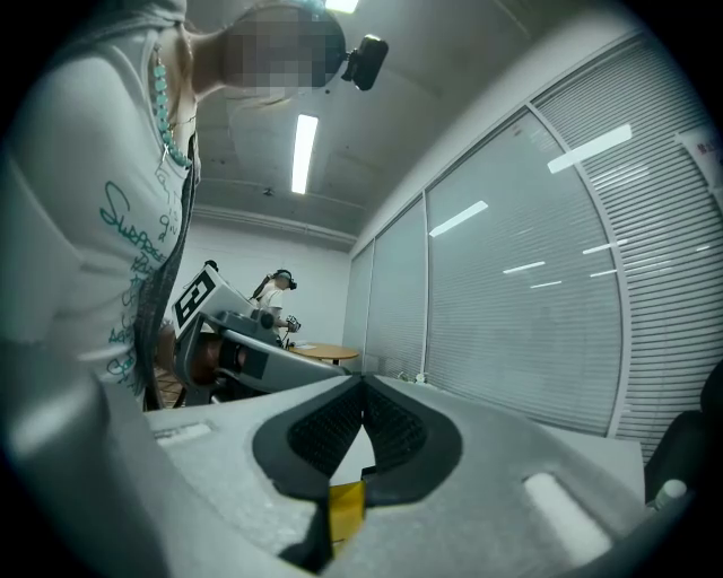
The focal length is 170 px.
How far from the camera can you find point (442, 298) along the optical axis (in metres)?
1.141

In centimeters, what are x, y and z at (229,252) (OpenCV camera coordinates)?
(-266.5, -77.3, 289.3)

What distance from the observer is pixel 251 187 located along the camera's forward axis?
2971 millimetres

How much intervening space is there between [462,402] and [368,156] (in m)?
3.266

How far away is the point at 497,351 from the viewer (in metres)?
0.700

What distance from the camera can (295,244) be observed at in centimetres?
337.7

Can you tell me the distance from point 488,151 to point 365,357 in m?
2.398

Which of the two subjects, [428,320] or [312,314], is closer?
[428,320]

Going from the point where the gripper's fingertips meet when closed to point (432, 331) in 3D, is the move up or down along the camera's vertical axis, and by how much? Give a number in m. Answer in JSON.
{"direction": "down", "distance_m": 0.245}

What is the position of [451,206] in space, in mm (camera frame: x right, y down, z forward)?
(690, -656, 1155)

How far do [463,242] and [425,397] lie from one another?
1.208m

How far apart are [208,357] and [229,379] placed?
27mm

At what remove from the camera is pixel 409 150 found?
6.174 feet

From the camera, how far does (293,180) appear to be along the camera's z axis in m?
2.084

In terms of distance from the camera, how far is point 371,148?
2.253 metres

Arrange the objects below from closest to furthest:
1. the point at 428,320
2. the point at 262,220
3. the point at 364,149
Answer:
1. the point at 428,320
2. the point at 364,149
3. the point at 262,220

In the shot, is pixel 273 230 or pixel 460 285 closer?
pixel 460 285

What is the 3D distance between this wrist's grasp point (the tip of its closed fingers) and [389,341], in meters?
1.666

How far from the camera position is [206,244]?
274.3cm

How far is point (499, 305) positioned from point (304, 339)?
119.25 inches

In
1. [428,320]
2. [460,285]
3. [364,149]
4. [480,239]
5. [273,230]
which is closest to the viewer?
[480,239]

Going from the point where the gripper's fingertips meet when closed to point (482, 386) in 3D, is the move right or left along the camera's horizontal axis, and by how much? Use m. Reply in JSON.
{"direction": "right", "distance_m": 0.646}

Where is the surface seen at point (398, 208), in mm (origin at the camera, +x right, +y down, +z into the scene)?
(443, -1016, 1958)

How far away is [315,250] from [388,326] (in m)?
2.477

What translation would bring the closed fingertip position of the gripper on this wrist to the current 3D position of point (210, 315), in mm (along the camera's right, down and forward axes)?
(-119, -32, 8)

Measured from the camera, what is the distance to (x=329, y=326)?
10.563 ft
